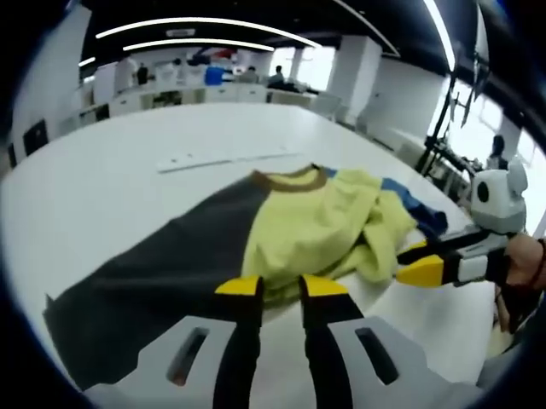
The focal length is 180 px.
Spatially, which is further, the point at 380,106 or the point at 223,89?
the point at 380,106

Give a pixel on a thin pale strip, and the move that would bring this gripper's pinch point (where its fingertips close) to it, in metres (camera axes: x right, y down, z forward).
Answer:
(226,159), offset (-0.093, -0.125, 0.186)

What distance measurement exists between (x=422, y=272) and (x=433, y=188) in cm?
52.4

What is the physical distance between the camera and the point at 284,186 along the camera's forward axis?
260 mm

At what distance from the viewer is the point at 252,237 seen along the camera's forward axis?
0.185 m

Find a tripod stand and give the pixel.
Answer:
[439, 122]

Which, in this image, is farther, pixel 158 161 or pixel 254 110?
pixel 254 110

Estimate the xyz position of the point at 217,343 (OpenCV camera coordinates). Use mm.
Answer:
(-22, 50, 46)

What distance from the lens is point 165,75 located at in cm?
133.5

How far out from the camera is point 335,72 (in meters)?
3.336

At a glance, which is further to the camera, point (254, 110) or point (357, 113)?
point (357, 113)

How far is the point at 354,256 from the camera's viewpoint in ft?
0.568

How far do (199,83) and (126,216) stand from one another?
221.2 cm

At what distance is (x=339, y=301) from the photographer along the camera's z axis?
7.7 cm

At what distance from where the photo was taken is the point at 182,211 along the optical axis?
0.197 m

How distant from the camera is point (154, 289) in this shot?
11.2cm

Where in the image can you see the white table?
(102,178)

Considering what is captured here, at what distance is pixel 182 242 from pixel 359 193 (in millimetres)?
202

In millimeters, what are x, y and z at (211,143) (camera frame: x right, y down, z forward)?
(-148, -125, 357)

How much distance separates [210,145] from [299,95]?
238.6 cm
